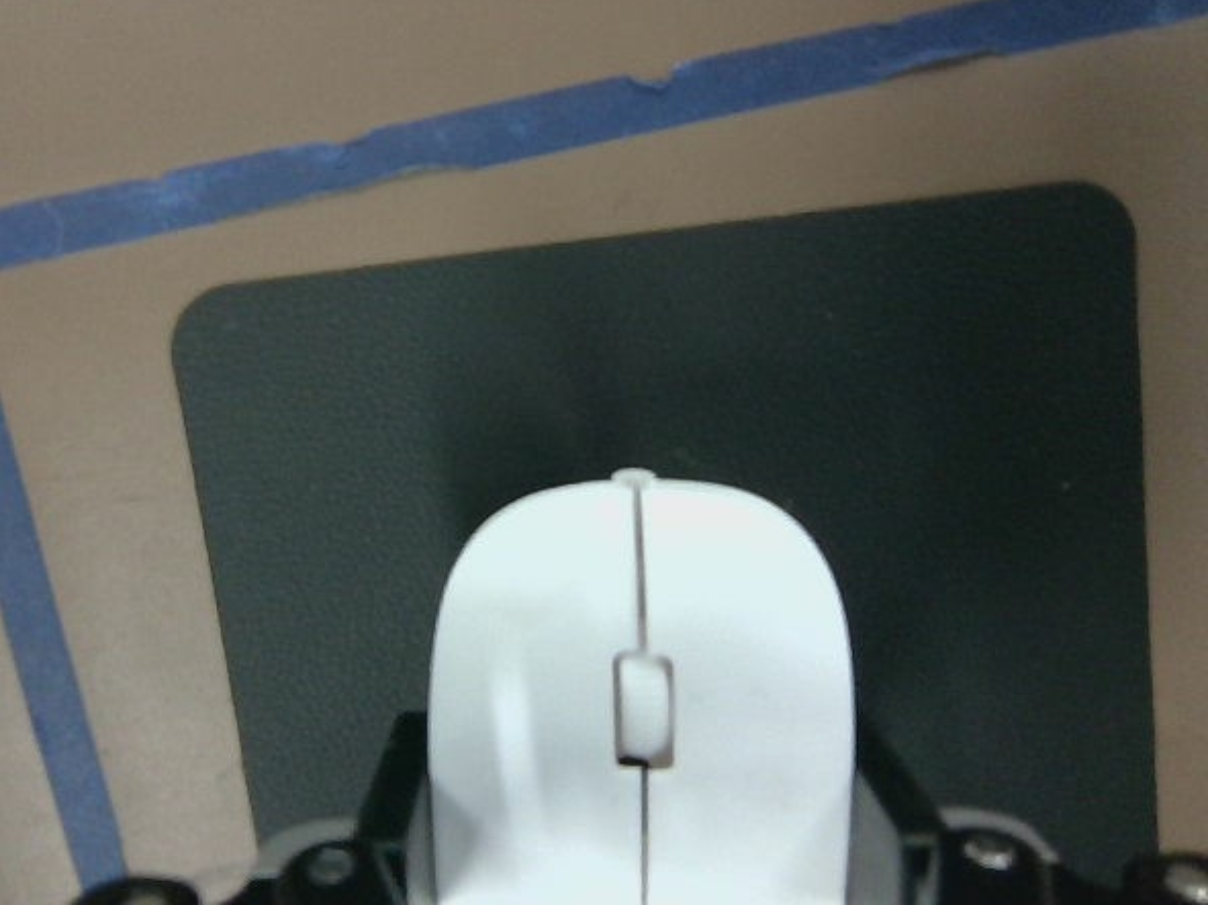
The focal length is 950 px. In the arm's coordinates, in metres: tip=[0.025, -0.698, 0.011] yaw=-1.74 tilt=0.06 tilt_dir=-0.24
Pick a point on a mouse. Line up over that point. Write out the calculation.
Mouse: pixel (642, 689)
Spot straight below the gripper: (628, 756)
Error right in the picture ~ 0.000 m
Error up in the picture ~ 0.023 m
Picture right, in the arm's axes = (cos(yaw), sin(yaw)) = (cos(-1.74), sin(-1.74)) = (-0.168, -0.986)
Picture up, in the arm's axes = (-sin(yaw), cos(yaw)) = (0.986, -0.168)
Move = error right * picture right + error up * picture up = 0.000 * (-0.168, -0.986) + 0.023 * (0.986, -0.168) = (0.023, -0.004) m
New position = tip + move = (0.025, -0.698) + (0.023, -0.004) = (0.048, -0.702) m
Length of the move = sqrt(0.023**2 + (-0.004)**2) = 0.023 m
Lined up to begin with (within 0.02 m)? 0.023 >= 0.02, so no
